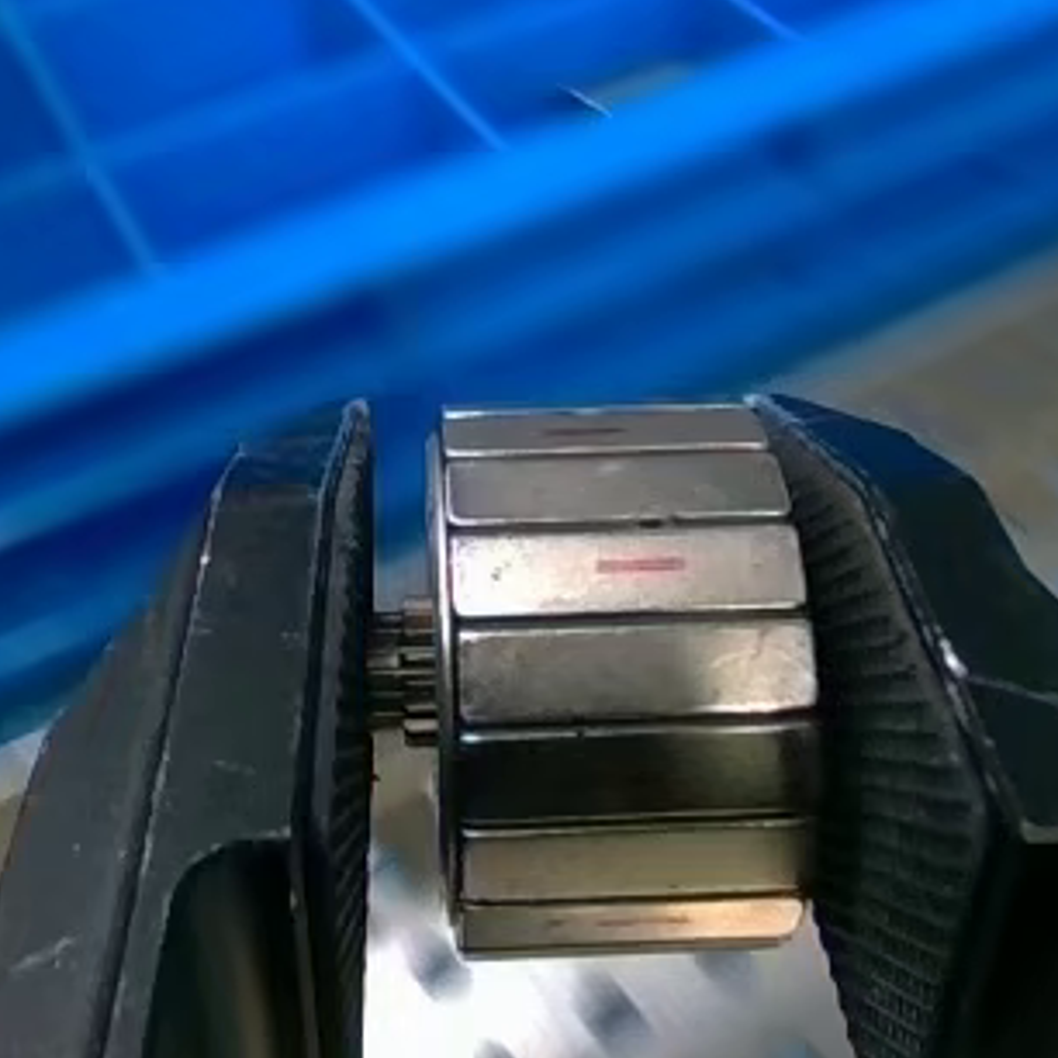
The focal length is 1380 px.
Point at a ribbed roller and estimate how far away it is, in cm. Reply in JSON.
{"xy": [620, 707], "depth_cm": 7.6}
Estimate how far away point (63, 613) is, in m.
0.180
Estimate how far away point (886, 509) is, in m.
0.077
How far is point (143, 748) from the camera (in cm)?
6.5
